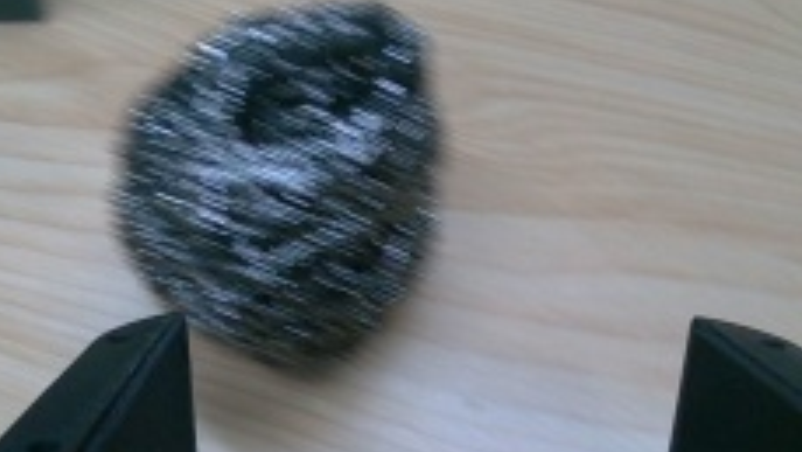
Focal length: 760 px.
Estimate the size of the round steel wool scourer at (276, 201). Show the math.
Real span ≈ 6.5 cm
Edge pixels: (276, 12), (276, 362)
Apparent span = 362 - 12 = 350 px
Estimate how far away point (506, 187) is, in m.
0.182
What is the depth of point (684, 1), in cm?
21.8
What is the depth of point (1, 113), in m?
0.187
